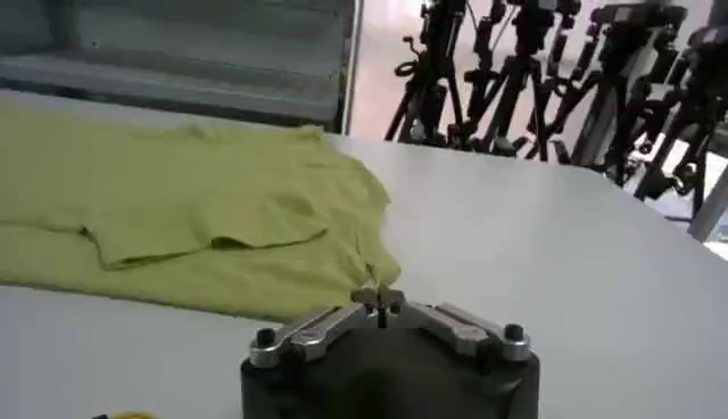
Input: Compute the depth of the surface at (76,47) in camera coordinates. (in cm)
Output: 121.0 cm
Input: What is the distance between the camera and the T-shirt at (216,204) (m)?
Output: 0.326 m
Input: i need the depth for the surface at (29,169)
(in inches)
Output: 13.6 in
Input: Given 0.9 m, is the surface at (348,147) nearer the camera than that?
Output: yes
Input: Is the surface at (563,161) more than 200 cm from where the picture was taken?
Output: no
